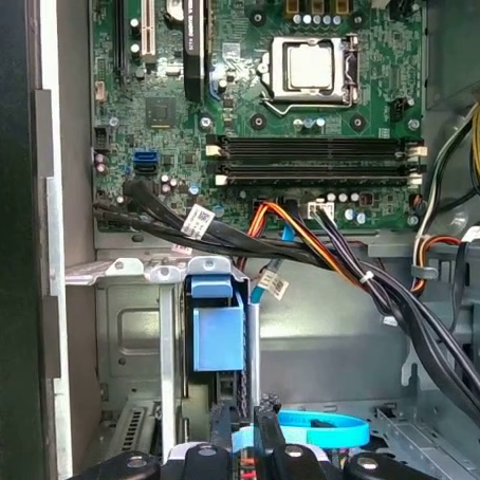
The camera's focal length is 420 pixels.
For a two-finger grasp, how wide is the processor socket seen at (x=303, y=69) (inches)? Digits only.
1.8
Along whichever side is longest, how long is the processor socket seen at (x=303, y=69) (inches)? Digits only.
2.9
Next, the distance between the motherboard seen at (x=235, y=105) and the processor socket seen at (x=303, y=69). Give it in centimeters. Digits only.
5.6
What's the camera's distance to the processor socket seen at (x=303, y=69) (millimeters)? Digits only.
304
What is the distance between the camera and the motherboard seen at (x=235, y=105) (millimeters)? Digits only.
306
